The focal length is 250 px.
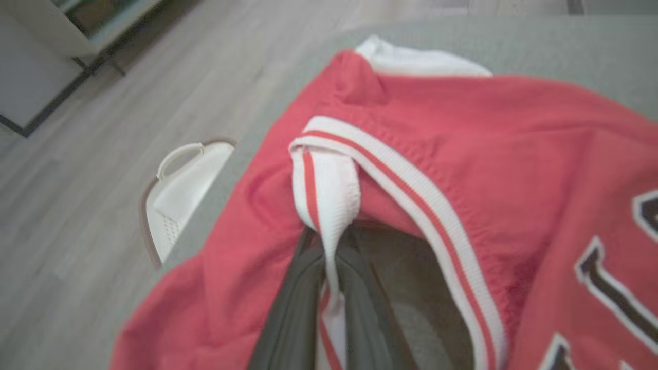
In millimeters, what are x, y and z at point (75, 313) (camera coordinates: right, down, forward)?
(-650, 303, 609)

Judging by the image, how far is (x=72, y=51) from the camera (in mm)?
1129

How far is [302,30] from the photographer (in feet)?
3.42

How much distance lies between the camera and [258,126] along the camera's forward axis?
0.722 ft

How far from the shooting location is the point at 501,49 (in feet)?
0.61

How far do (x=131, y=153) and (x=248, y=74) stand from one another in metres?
0.52

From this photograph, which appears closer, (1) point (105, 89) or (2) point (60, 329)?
(2) point (60, 329)

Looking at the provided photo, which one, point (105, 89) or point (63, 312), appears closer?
point (63, 312)

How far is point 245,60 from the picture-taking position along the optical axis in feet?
3.36

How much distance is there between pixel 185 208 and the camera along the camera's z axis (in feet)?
1.84

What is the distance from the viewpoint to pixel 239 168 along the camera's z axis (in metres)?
0.20

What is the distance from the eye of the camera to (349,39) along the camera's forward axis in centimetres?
25.6

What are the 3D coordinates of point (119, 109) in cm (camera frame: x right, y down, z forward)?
(-93.0, -38.6, 107.9)

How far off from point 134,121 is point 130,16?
649 mm

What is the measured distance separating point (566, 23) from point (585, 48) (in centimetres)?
4.7

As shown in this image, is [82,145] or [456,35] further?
[82,145]

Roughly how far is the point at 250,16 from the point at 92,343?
56.47 inches

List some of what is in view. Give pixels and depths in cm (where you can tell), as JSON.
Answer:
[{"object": "white basket", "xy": [180, 190], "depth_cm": 56.2}, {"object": "white strap", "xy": [324, 190]}]
